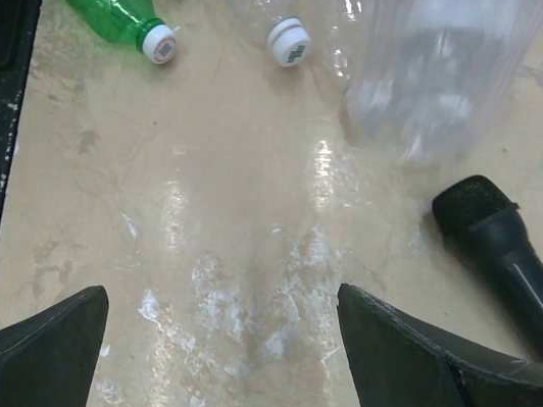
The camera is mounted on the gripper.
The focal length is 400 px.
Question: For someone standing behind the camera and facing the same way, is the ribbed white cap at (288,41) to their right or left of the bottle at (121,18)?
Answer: right

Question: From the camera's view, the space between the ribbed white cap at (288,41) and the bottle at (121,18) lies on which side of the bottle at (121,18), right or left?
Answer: right

